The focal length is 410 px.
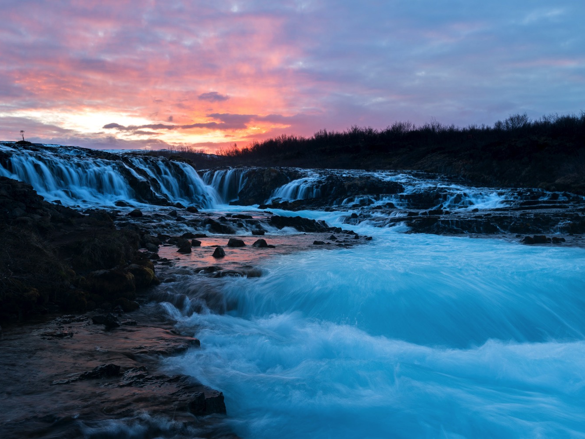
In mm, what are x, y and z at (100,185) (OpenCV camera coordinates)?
(-11167, -1991, 23827)

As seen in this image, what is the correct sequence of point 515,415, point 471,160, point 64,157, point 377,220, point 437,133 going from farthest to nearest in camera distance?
point 437,133 → point 471,160 → point 64,157 → point 377,220 → point 515,415

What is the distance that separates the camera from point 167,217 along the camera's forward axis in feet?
55.5

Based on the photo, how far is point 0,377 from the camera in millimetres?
3969

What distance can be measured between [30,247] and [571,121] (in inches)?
1940

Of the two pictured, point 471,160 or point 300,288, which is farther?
point 471,160

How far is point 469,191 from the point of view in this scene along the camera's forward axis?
2510cm

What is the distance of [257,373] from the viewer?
16.4 ft

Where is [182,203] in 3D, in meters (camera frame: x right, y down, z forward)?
(-7.39, -1.10, 27.61)

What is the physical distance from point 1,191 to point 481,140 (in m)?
45.1

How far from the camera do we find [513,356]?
5654 mm

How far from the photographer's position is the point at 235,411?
4045 millimetres

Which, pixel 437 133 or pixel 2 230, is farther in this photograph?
pixel 437 133

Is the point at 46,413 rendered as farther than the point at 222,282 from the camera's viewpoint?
No

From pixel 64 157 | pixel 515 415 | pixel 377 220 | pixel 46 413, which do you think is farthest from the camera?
pixel 64 157

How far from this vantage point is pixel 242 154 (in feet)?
229

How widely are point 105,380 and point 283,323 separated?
10.5 ft

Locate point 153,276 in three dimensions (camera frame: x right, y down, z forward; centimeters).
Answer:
(-271, 111, 799)

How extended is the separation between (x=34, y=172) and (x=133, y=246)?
604 inches

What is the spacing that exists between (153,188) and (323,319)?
880 inches

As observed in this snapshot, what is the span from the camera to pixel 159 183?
28102 millimetres

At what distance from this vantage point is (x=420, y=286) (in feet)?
25.8

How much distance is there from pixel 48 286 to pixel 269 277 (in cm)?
395
